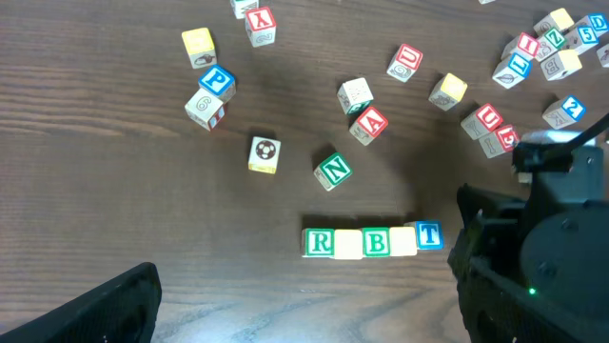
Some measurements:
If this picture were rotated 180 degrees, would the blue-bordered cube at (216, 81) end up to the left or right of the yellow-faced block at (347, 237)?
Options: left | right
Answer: right
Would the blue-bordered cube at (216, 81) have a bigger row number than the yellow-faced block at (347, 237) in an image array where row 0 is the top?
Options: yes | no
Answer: no
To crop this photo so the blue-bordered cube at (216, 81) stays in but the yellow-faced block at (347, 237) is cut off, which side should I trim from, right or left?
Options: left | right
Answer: right
